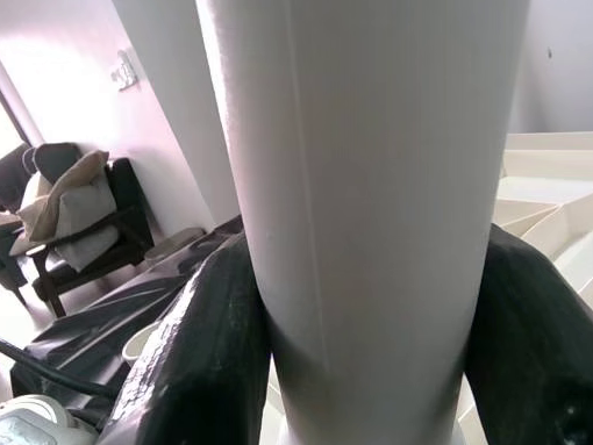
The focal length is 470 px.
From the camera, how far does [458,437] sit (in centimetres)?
8.9

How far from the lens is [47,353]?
60.7 cm

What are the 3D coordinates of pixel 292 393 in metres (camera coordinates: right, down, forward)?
(-0.001, 0.027, 0.077)

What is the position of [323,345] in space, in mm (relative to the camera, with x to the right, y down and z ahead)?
(4, 17, 66)

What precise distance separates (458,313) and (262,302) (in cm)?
2.9

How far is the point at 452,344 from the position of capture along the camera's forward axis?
6.8 centimetres

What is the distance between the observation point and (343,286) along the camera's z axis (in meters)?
0.059

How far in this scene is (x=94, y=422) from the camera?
292mm

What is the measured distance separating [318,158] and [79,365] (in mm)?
571

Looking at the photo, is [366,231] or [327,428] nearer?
[366,231]

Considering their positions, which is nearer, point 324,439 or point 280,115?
point 280,115

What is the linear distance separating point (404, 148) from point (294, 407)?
0.161 ft

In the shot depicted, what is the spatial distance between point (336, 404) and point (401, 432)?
0.040ft

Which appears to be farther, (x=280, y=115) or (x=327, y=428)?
(x=327, y=428)

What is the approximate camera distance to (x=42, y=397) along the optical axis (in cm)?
25.9

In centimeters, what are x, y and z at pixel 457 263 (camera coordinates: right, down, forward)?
(2.1, 0.5, 6.0)

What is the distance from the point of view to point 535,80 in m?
0.625

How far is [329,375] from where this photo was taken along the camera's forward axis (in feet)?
0.227

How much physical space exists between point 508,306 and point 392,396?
22 mm

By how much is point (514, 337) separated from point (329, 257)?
0.027 meters

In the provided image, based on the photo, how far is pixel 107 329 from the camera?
608 millimetres
